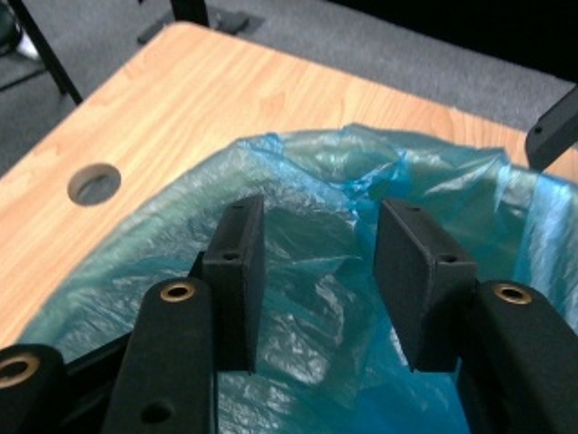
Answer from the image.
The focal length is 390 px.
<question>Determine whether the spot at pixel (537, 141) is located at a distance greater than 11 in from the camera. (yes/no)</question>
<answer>no</answer>
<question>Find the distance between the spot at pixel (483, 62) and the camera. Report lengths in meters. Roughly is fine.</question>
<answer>1.33</answer>
